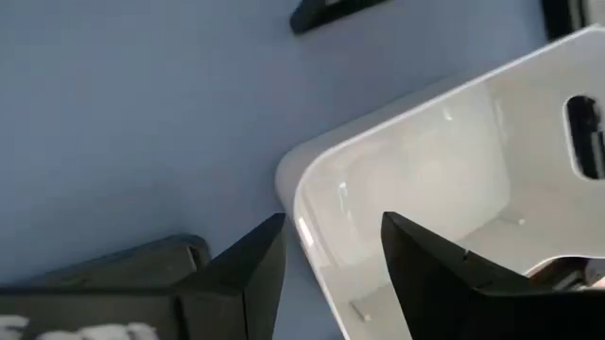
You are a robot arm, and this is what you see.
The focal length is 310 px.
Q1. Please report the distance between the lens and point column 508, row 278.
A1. Point column 508, row 278 sits 0.061 meters from the camera.

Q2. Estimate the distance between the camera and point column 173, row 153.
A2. Judging by eye, point column 173, row 153 is 0.183 meters from the camera.

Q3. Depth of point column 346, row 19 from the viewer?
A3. The camera is separated from point column 346, row 19 by 0.202 meters.

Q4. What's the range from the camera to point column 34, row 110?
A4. Point column 34, row 110 sits 0.159 meters from the camera.

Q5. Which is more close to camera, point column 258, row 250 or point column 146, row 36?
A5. Comparing point column 258, row 250 with point column 146, row 36, the nearer to the camera is point column 258, row 250.

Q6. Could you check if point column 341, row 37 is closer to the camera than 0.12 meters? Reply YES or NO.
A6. NO

